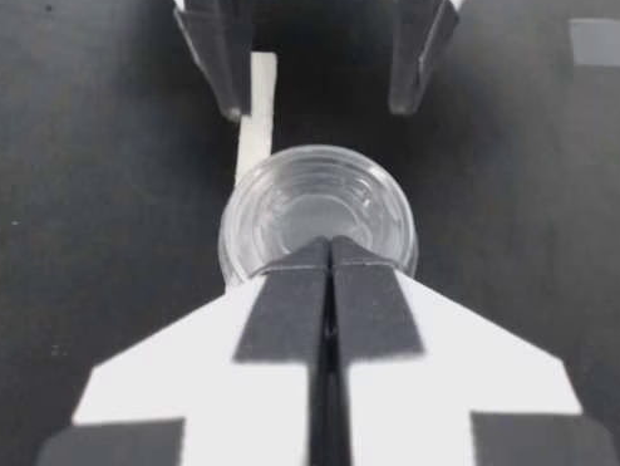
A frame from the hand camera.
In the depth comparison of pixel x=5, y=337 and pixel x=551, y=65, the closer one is pixel x=5, y=337.
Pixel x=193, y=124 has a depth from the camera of 23 centimetres.
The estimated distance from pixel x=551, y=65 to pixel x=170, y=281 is 13 centimetres.
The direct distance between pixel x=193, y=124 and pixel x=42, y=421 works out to 9 centimetres.
